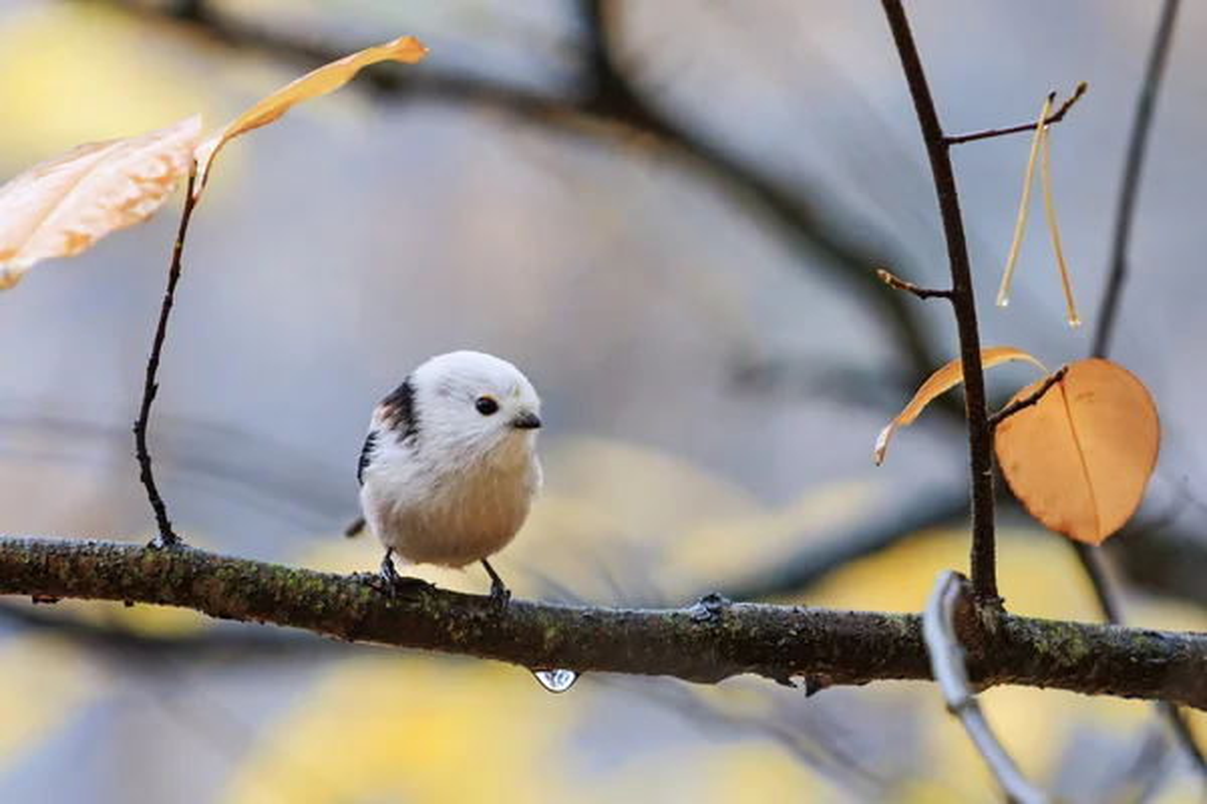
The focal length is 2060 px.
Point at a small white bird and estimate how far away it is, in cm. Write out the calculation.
Location: (451, 465)
Edges: (395, 591), (487, 354)
Apparent size = √((487 - 395)² + (591 - 354)²) = 254 px
Actual size ≈ 7.8 cm
Depth = focal length · actual size / apparent size = 2060 · 7.8 / 254 = 63.3 cm
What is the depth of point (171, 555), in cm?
50.3
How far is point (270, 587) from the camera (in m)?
0.507
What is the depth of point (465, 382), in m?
0.648
